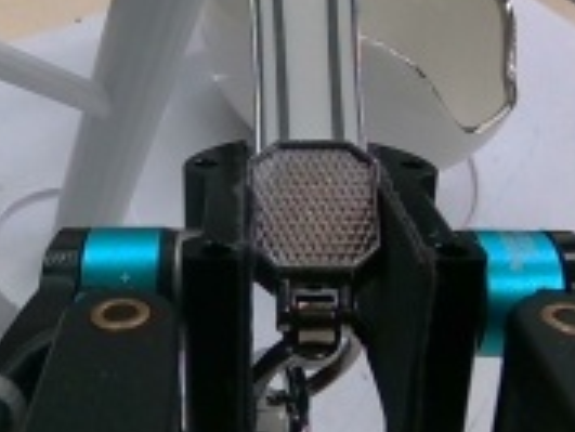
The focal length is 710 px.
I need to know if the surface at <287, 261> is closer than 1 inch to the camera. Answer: nope
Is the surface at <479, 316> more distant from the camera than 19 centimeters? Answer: nope
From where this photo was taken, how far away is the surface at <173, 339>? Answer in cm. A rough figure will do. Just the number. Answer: 7
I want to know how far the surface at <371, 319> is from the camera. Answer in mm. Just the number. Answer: 95
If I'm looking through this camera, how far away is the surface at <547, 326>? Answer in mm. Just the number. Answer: 70
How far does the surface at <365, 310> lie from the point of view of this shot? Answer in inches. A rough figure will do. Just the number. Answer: 4
